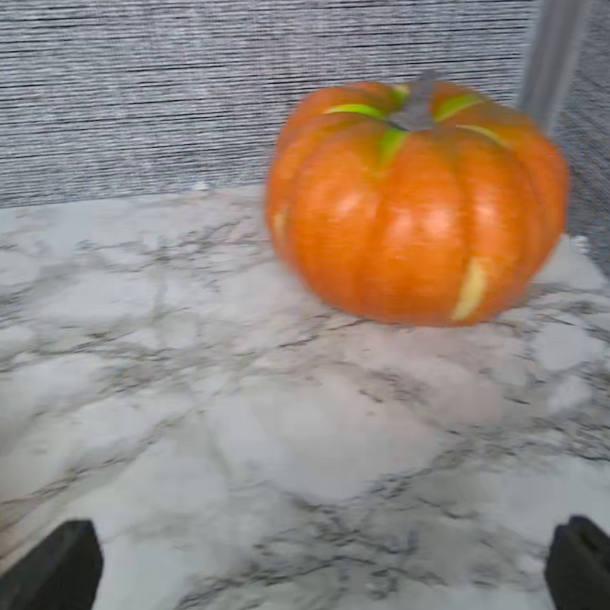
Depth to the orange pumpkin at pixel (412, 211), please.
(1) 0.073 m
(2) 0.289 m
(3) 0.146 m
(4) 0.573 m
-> 2
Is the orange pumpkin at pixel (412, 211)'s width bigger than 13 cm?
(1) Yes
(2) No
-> 1
